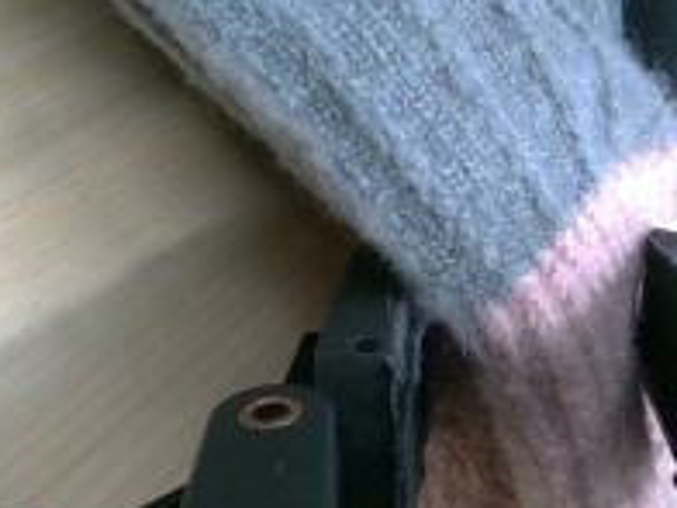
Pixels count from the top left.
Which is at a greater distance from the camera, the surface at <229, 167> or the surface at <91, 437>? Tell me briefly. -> The surface at <229, 167>, by depth.
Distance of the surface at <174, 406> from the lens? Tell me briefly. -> Its depth is about 10.7 centimetres.
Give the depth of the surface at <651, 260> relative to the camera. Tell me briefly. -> That's 9.1 centimetres.
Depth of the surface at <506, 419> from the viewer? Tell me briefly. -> It's roughly 8.5 centimetres from the lens.
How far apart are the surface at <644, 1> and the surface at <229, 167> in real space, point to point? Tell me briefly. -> Roughly 6.8 centimetres.
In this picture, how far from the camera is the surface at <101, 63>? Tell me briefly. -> Roughly 11.5 centimetres from the viewpoint.
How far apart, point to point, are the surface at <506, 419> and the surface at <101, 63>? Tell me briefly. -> About 7.7 centimetres apart.
